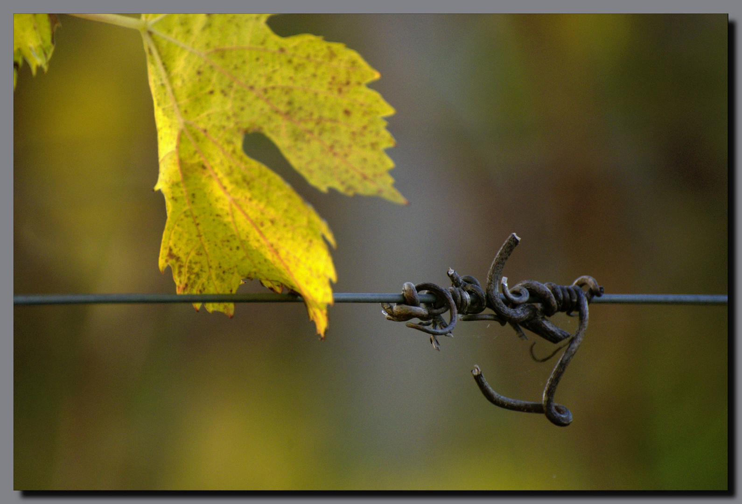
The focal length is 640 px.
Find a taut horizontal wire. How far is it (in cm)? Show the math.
Pixel: (340, 297)
Opposite edges: (12, 297), (724, 297)
Size in the image = 724 − 12 = 712 px
Actual size ≈ 18.5 cm
Depth = focal length × actual size / size in the image = 640 × 18.5 / 712 = 16.6 cm
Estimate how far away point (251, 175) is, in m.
0.16
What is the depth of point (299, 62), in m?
0.16
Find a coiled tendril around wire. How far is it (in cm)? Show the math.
Pixel: (506, 310)
Opposite edges: (402, 286), (578, 343)
Size in the image = √((578 − 402)² + (343 − 286)²) = 185 px
Actual size ≈ 5.3 cm
Depth = focal length × actual size / size in the image = 640 × 5.3 / 185 = 18.3 cm
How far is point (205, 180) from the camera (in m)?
0.17
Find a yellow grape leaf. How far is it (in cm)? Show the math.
Pixel: (237, 185)
Opposite edges: (244, 14), (318, 332)
Size in the image = √((318 − 244)² + (332 − 14)²) = 326 px
Actual size ≈ 8.2 cm
Depth = focal length × actual size / size in the image = 640 × 8.2 / 326 = 16.1 cm
